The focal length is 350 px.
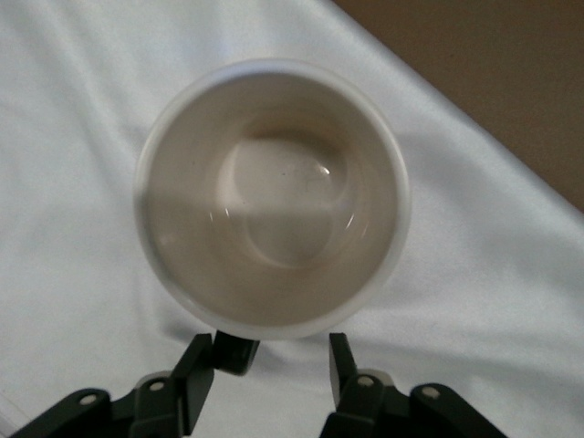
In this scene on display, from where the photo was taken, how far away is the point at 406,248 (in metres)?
0.184

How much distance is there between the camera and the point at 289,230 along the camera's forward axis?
0.609ft

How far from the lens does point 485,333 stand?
178 millimetres

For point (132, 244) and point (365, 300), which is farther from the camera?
point (132, 244)

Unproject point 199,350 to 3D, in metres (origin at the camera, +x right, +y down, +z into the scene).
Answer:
(-0.038, 0.053, 0.142)

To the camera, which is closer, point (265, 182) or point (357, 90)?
point (357, 90)

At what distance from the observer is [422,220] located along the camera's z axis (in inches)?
7.15

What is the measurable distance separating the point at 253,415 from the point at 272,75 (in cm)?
17.7

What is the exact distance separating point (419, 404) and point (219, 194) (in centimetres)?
12.7

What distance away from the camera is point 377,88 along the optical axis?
178mm

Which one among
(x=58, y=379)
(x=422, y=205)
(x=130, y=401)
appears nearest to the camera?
(x=130, y=401)

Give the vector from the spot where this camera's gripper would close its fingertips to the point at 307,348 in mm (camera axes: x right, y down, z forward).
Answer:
(18, 11, 31)

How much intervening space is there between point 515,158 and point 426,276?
0.075 metres

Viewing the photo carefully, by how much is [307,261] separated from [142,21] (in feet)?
0.513

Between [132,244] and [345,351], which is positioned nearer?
[345,351]

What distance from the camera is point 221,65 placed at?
0.189 meters

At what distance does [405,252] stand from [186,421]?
126mm

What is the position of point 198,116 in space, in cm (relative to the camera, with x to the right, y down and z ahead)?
(-3.7, -4.1, 13.7)

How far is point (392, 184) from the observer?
14.2 cm

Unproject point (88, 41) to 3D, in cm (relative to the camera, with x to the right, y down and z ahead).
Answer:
(-11.3, -9.8, 19.2)

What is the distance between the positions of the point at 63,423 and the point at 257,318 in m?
0.064

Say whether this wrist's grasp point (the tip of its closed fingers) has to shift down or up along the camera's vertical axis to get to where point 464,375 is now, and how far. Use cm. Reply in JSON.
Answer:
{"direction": "down", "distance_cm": 2.1}

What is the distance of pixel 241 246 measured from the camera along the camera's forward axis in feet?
0.602

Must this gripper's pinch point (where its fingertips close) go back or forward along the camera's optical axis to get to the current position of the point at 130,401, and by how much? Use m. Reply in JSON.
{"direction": "back", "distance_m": 0.055}

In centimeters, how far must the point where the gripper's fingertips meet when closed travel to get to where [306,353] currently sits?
3.8

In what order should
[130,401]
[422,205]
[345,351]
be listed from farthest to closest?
[422,205], [345,351], [130,401]

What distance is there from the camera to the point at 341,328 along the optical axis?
0.191 metres
